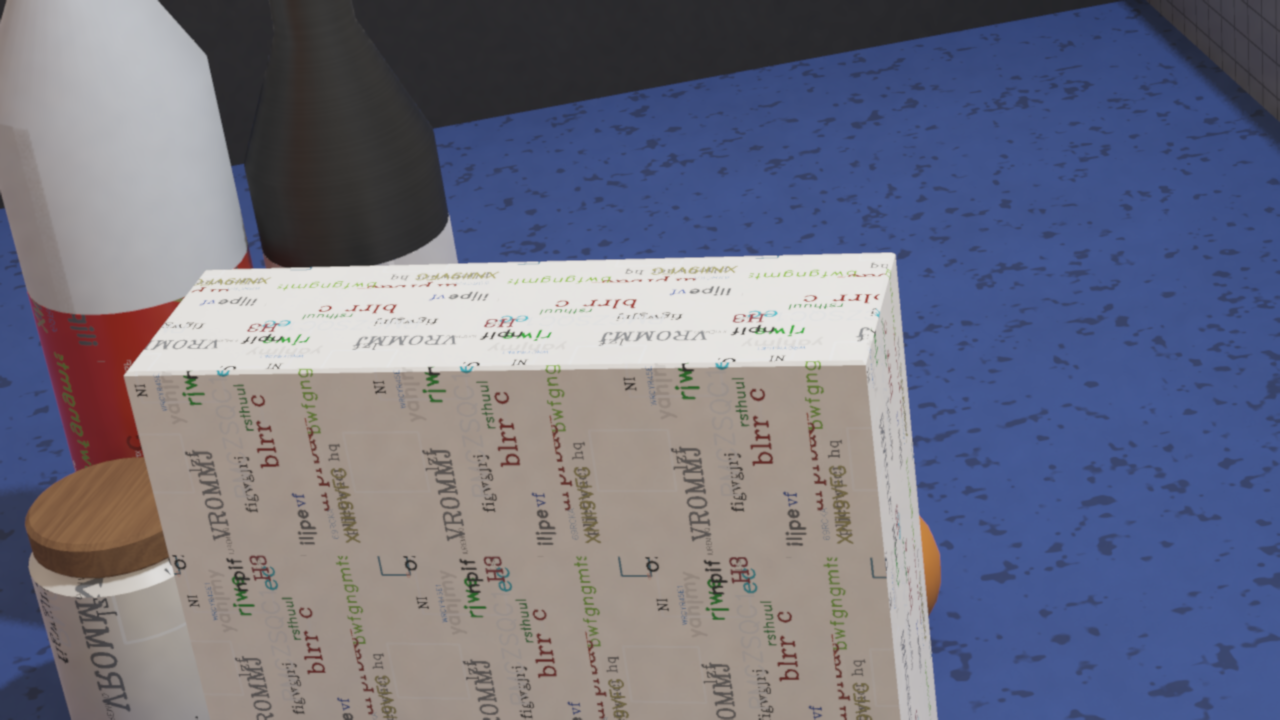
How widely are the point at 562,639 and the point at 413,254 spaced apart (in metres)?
0.404

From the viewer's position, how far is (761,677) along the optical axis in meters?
0.612

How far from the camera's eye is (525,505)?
60.2 cm

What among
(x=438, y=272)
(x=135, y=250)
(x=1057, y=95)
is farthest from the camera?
(x=1057, y=95)

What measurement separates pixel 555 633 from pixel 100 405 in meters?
0.426

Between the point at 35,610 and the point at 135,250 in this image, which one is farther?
the point at 35,610

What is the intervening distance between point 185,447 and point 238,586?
40 millimetres

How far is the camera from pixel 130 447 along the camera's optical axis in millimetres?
1003

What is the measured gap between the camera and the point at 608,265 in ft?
2.053

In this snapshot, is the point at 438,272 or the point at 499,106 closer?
the point at 438,272

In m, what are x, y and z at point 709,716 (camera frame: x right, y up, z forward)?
(0.017, -0.086, 0.621)

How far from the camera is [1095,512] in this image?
3.449 ft

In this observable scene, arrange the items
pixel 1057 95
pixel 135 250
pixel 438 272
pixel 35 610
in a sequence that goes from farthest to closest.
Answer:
pixel 1057 95 > pixel 35 610 > pixel 135 250 > pixel 438 272

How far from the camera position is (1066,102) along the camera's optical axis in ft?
4.696

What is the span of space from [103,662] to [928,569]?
309 millimetres

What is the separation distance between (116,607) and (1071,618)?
14.23 inches

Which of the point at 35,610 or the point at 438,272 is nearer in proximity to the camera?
the point at 438,272

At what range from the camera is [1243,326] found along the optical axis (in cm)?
117.5

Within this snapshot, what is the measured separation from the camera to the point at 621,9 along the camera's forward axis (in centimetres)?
150.5

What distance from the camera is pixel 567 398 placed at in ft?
1.921

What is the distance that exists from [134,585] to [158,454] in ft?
1.095

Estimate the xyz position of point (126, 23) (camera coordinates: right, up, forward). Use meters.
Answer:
(-0.190, 0.125, 0.948)

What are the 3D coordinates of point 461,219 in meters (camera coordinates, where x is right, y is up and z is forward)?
(-0.097, 0.077, 1.396)
